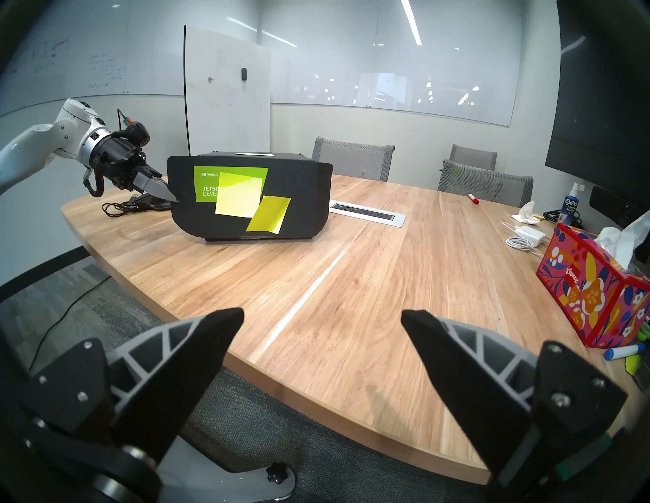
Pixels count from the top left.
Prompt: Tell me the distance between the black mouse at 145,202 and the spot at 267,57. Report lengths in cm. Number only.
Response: 285.6

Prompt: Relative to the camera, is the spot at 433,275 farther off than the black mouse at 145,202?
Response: no

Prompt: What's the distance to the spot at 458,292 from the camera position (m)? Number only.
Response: 0.391

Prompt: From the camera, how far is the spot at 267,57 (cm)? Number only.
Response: 259.9

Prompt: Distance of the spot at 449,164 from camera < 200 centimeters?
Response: yes

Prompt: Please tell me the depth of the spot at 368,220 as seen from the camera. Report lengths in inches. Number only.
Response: 26.4

